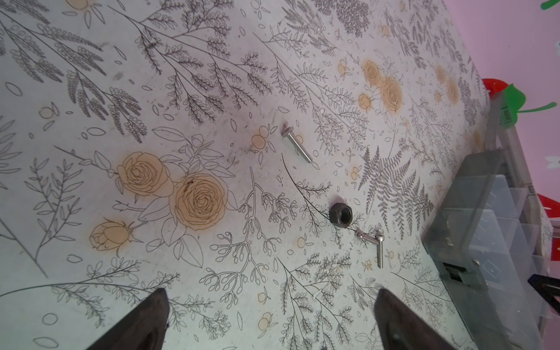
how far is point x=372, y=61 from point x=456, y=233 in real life around 22.2 cm
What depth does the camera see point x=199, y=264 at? around 15.1 cm
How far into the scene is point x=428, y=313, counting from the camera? around 28.4 cm
